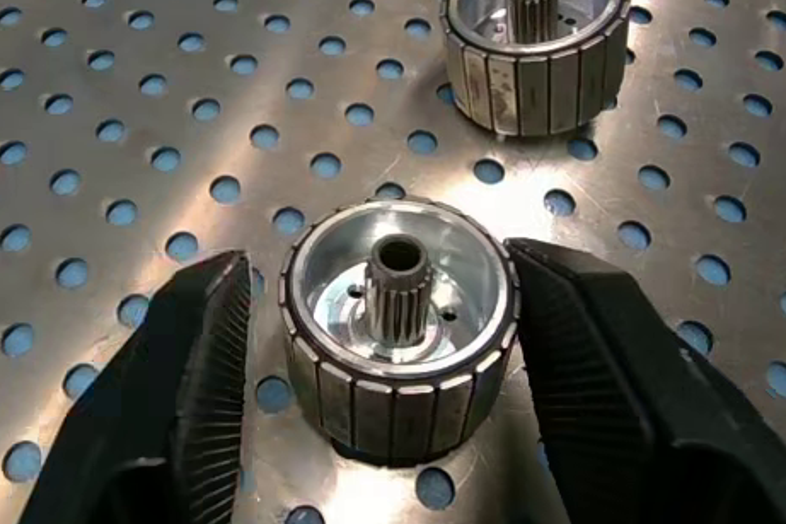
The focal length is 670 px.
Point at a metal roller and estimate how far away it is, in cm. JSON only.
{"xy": [398, 326], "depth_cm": 9.8}
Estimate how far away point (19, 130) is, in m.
0.149
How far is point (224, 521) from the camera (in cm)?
9.0
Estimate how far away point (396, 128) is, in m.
0.147
